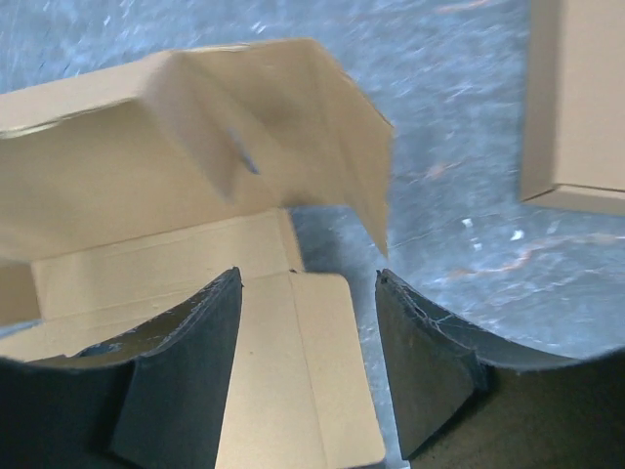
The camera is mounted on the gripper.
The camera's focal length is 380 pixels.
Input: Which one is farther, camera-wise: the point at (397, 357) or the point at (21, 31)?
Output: point at (21, 31)
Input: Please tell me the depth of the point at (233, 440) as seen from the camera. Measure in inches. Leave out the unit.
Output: 13.5
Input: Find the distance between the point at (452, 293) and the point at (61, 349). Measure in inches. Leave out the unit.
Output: 14.8
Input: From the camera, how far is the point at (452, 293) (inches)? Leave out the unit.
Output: 13.8
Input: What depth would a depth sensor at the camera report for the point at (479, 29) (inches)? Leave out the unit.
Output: 14.9
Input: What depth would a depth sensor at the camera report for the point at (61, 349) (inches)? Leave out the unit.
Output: 14.2
